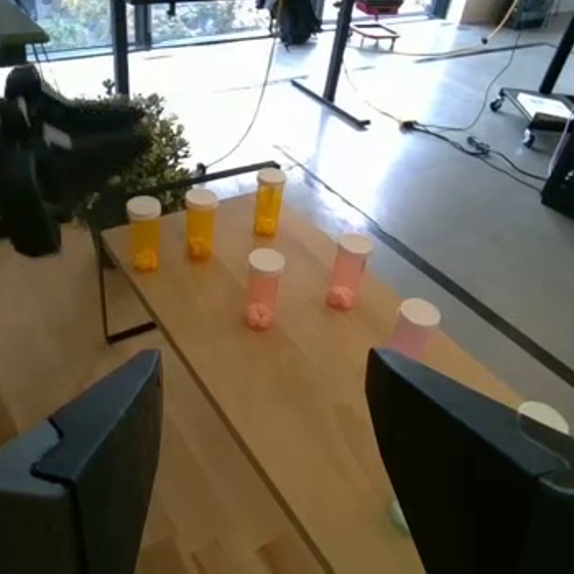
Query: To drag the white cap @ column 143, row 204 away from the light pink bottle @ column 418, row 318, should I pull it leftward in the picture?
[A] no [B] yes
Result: B
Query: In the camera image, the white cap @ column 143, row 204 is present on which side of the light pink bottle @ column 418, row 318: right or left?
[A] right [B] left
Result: B
